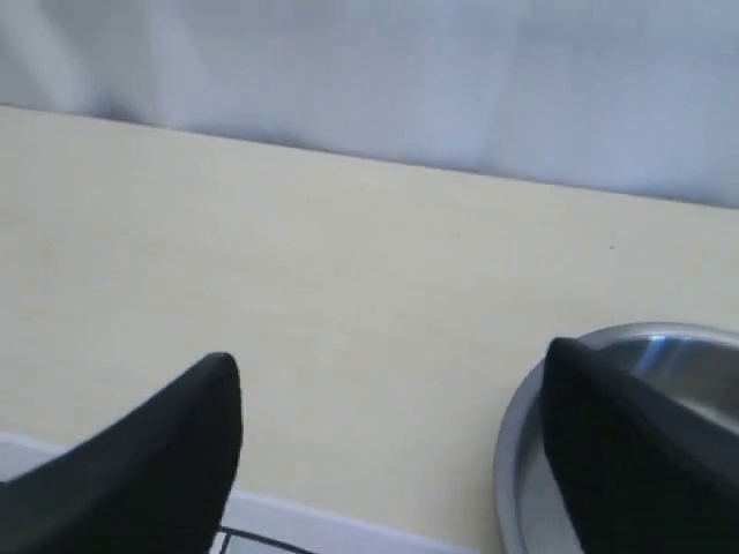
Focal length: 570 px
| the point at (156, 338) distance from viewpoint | 31.4 cm. |
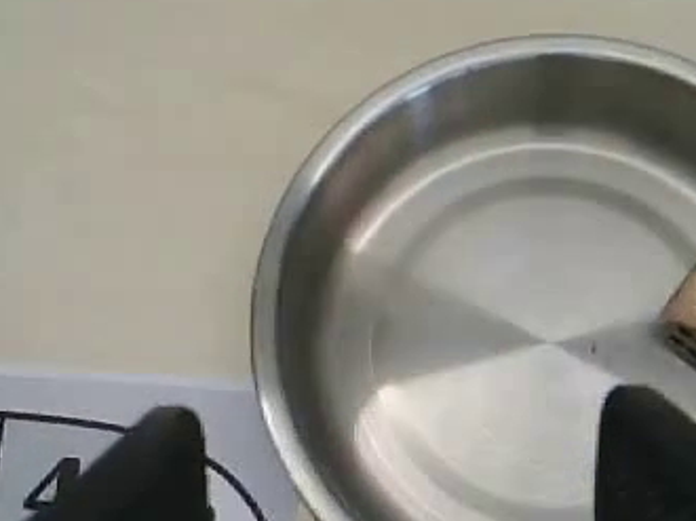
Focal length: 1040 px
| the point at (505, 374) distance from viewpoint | 33.9 cm. |
